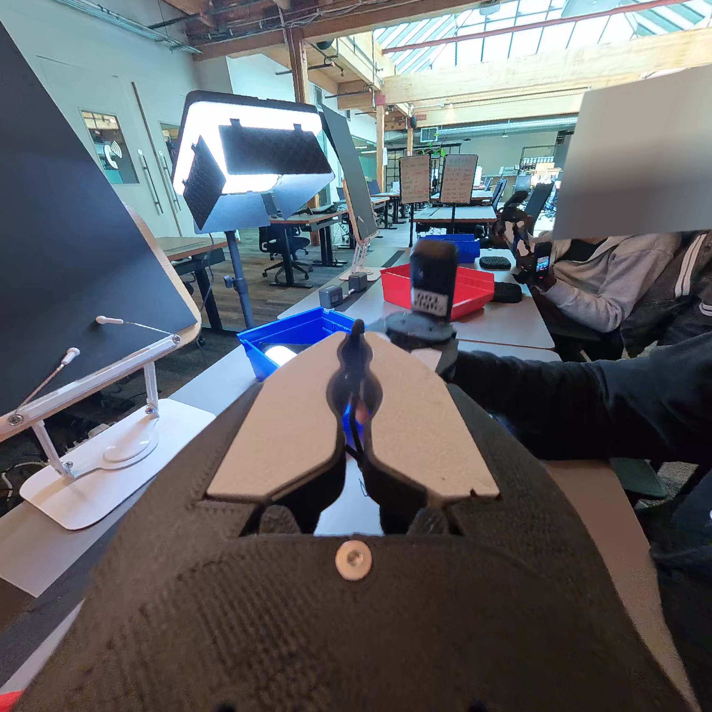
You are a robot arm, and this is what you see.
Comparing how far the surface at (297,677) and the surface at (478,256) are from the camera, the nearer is the surface at (297,677).
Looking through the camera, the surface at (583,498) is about 0.377 metres away.
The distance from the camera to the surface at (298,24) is 4.147 metres.
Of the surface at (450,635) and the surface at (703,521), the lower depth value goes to the surface at (450,635).
